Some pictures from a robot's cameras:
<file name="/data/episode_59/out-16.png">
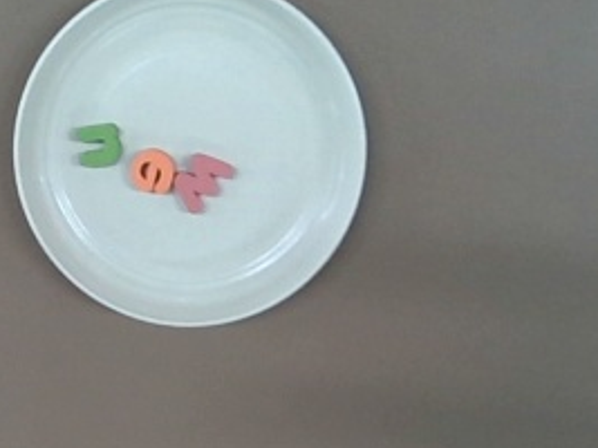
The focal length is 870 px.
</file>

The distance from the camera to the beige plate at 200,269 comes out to 53 cm.
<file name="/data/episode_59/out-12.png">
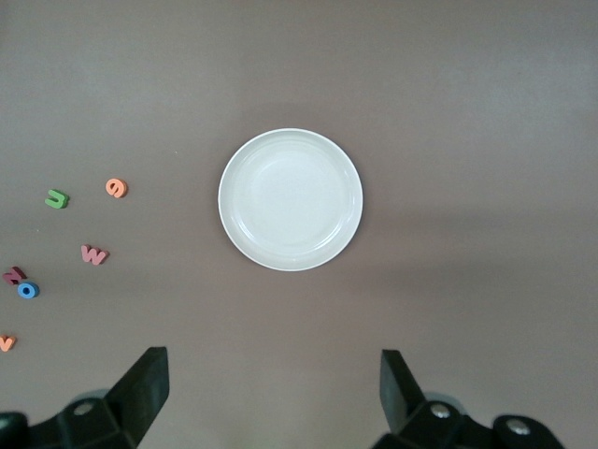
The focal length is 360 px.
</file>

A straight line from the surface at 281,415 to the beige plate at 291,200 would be 36 cm long.
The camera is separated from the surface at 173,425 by 61 cm.
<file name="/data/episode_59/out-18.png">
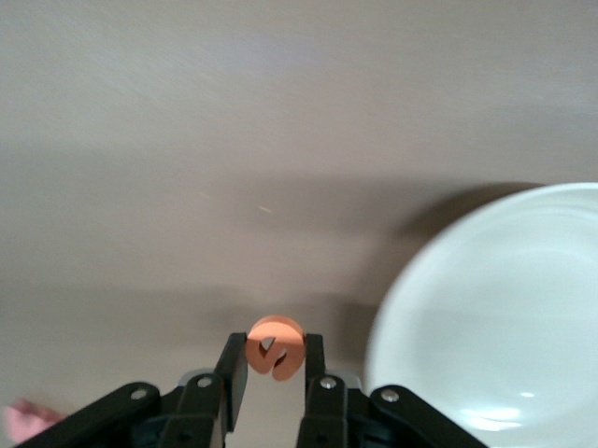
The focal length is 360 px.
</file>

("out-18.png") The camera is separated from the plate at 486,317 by 21 cm.
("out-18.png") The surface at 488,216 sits 18 cm from the camera.
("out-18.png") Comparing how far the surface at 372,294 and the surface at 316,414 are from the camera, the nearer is the surface at 316,414.
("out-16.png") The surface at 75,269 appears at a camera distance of 50 cm.
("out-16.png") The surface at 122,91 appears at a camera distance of 50 cm.
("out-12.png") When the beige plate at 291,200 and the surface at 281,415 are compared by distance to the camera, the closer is the beige plate at 291,200.
